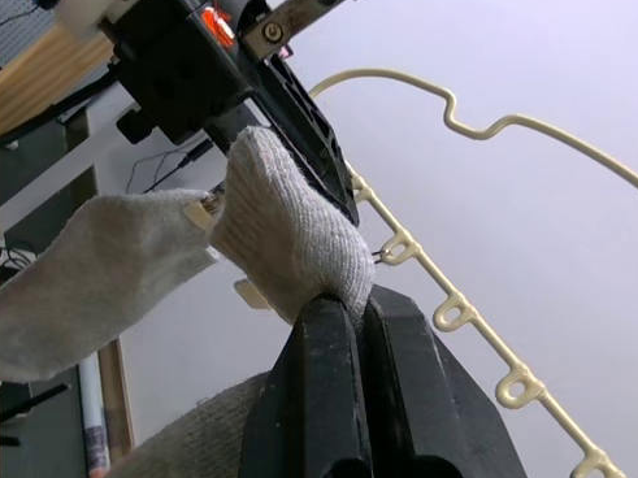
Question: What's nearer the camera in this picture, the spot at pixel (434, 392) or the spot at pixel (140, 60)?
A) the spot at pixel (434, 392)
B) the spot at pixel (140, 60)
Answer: A)

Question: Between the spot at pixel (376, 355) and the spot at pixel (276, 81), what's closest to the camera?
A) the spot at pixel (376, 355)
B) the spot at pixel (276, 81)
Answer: A)

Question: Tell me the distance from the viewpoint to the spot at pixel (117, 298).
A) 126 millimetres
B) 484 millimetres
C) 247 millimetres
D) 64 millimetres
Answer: C)

